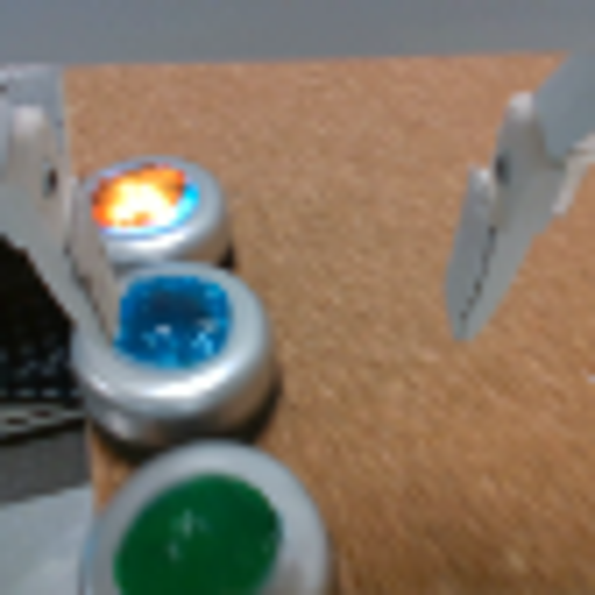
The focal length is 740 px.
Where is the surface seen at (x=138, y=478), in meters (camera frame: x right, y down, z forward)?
(-0.049, 0.052, 0.218)

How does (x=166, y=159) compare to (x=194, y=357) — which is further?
(x=166, y=159)

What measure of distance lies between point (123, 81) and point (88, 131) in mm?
56

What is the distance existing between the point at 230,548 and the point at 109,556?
0.109 ft

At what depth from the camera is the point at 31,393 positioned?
73.40 inches

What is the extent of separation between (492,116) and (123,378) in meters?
0.265

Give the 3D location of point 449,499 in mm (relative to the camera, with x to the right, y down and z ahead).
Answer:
(48, 66, 246)

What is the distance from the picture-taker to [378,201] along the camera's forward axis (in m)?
0.362

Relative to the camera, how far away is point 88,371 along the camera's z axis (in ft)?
0.801

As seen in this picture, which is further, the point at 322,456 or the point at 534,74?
the point at 534,74

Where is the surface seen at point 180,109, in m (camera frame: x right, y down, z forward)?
(-0.072, -0.110, 0.434)

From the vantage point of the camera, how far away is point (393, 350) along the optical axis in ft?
0.963

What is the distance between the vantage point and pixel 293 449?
263 mm

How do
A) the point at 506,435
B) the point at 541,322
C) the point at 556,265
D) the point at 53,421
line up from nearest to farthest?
the point at 506,435, the point at 541,322, the point at 556,265, the point at 53,421

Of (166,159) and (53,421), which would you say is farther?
(53,421)

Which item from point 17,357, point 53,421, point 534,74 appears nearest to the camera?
point 534,74

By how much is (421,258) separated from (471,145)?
0.307 ft

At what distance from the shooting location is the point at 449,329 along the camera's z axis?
30.0 cm

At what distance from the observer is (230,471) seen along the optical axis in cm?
21.6

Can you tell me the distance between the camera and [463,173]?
37.4cm

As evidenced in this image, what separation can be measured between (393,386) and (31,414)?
5.599ft

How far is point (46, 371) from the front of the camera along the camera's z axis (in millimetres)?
1910

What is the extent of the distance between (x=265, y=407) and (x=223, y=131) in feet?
0.642
